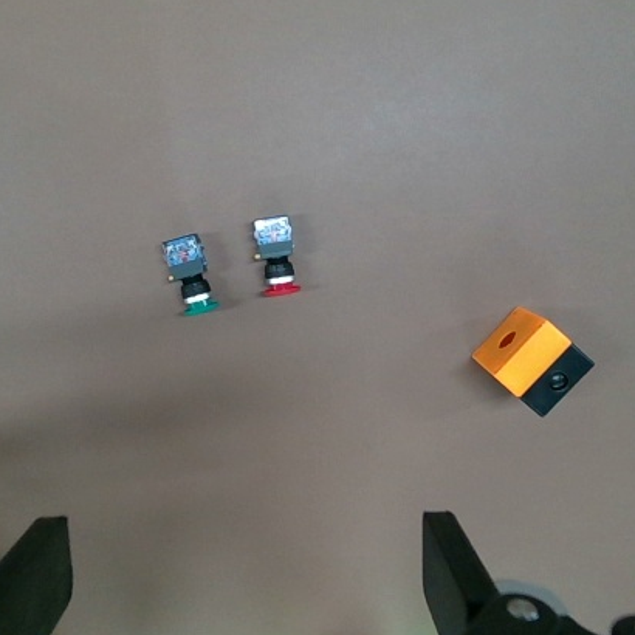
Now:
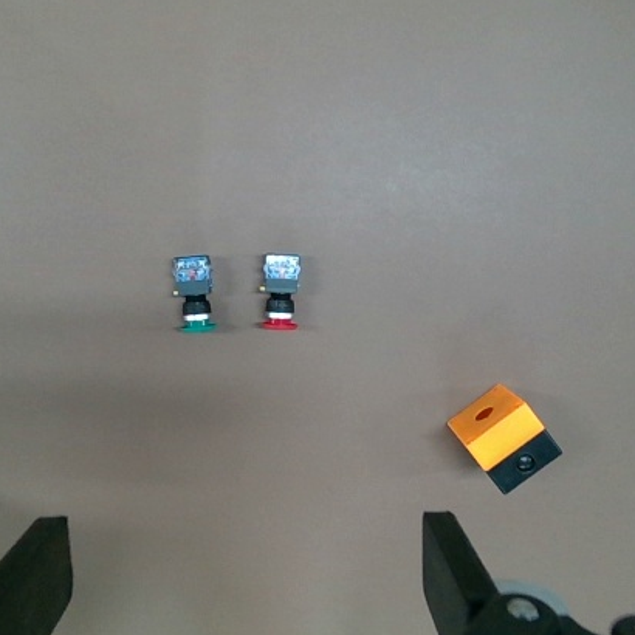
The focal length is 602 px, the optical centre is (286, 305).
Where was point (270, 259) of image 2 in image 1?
[259, 225]
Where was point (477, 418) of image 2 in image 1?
[501, 346]
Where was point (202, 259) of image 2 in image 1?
[190, 238]
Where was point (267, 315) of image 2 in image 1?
[267, 282]
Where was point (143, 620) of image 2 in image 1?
[206, 604]
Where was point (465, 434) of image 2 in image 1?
[491, 364]
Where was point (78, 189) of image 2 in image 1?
[52, 192]
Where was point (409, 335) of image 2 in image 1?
[416, 274]
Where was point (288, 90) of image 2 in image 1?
[244, 46]
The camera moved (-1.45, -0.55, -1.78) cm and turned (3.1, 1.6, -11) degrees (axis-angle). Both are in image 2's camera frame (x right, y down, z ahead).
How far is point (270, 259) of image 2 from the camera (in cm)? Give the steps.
Match in image 1: (259, 225)
Lens distortion: small
Without the rotation = (259, 225) rotated by (-3.1, -1.6, 11) degrees = (255, 252)
Disparity in x = 255 − 270 = -15 px
Pixels from centre = 255 − 286 = -31 px
Depth = (focal length × move right − pixels from centre × move ahead) ÷ disparity = (602 × (-1.45) − (-31) × (-1.78)) ÷ (-15) = (-872.9 − 55.18) ÷ (-15) = -928.08 ÷ (-15) = 61.9 cm
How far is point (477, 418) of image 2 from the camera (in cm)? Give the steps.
Match in image 1: (501, 346)
Lens distortion: small
Without the rotation = (501, 346) rotated by (-3.1, -1.6, 11) degrees = (469, 417)
Disparity in x = 469 − 477 = -8 px, too small to triangulate
Depth ≈ 61.7 cm
